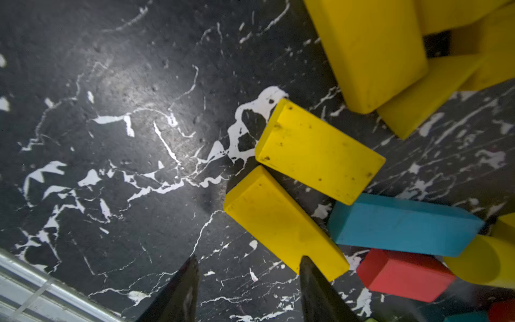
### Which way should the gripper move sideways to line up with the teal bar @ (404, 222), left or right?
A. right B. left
A

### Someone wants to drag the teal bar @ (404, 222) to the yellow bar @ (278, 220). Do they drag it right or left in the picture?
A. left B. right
A

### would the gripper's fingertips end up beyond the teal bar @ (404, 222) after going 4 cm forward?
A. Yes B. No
A

